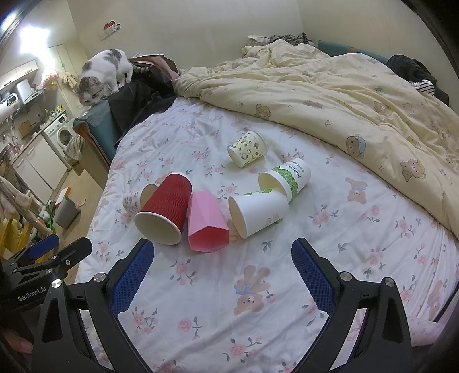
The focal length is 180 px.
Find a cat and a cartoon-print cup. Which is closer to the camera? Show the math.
Cat: pixel (107, 66), depth ≈ 51.5 cm
Cartoon-print cup: pixel (251, 147), depth ≈ 37.3 cm
Comparison: 37.3 < 51.5
Closer: cartoon-print cup
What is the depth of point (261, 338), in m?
0.17
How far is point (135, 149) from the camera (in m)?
0.55
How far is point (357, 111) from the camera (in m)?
0.36
